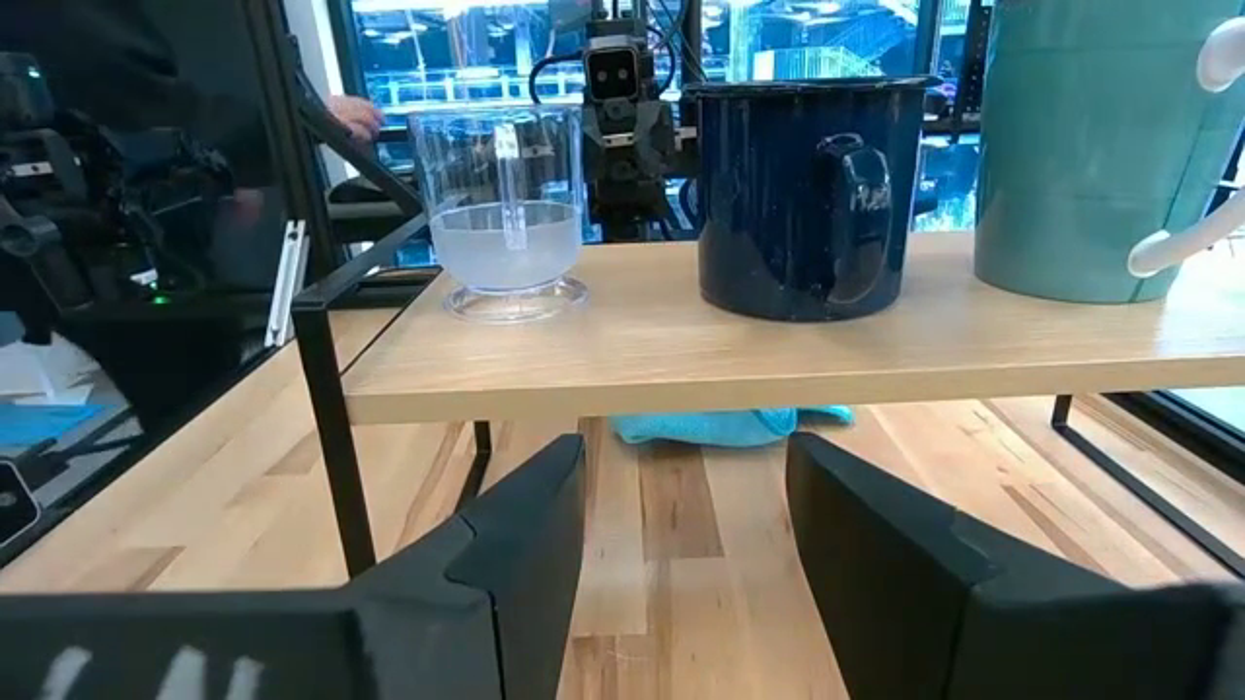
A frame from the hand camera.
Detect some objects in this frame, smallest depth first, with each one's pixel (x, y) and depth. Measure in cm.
dark blue mug: [806, 189]; 22.5 cm
turquoise cloth: [736, 428]; 44.0 cm
turquoise cloth: [20, 426]; 234.6 cm

